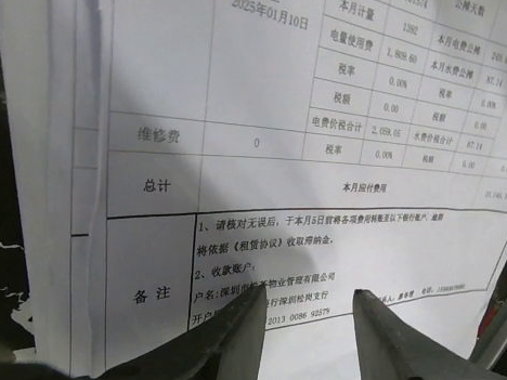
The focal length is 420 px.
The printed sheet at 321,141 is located 5 centimetres from the end effector's fingertips.
